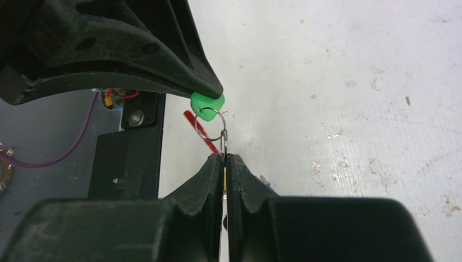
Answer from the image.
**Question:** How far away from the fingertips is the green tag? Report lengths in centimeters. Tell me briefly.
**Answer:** The green tag is located 4.1 cm from the end effector's fingertips.

